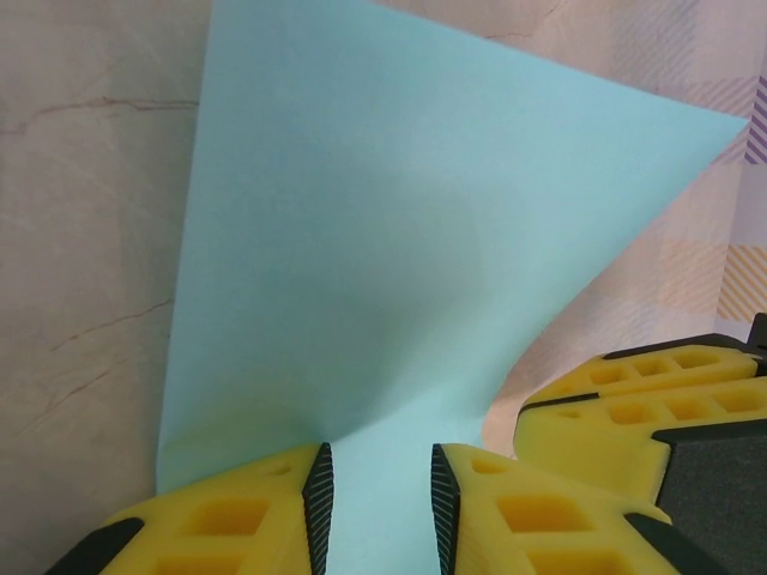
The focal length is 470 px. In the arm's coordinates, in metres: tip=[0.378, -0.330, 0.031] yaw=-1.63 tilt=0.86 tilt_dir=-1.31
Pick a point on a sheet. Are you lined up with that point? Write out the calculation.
Sheet: at (396, 240)
Going straight down, the gripper lands at: (342, 447)
Gap right in the image ≈ 0.009 m
Gap up in the image ≈ 0.045 m
Image right, in the arm's axes = (cos(yaw), sin(yaw)) = (cos(-1.63), sin(-1.63)) = (-0.059, -0.998)
Image up, in the arm's axes = (-sin(yaw), cos(yaw)) = (0.998, -0.059)
Move = gap right * image right + gap up * image up = 0.009 * (-0.059, -0.998) + 0.045 * (0.998, -0.059) = (0.044, -0.012) m
Goal = tip + move = (0.378, -0.330) + (0.044, -0.012) = (0.422, -0.342) m
Length of the move = sqrt(0.044^2 + (-0.012)^2) = 0.046 m
Lined up (within 0.02 m)? 0.046 >= 0.02, so no
